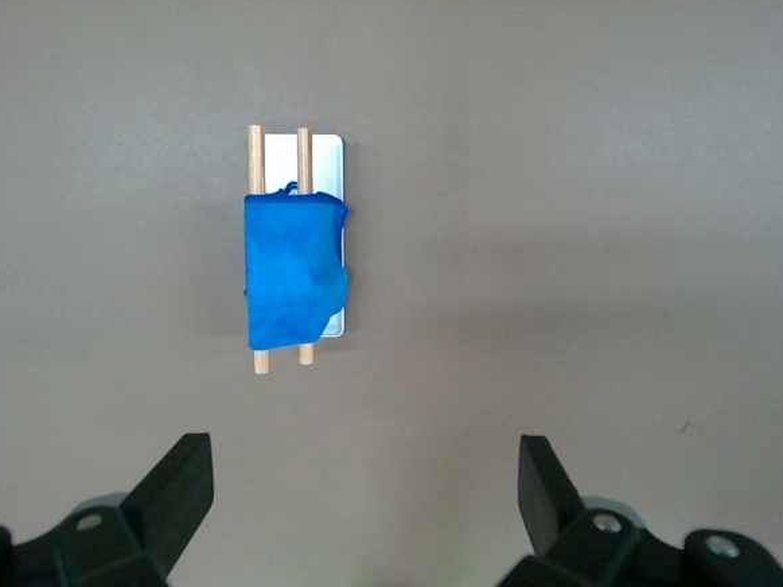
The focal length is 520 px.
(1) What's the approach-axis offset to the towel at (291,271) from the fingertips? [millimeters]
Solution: 351 mm
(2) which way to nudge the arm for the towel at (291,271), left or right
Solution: left
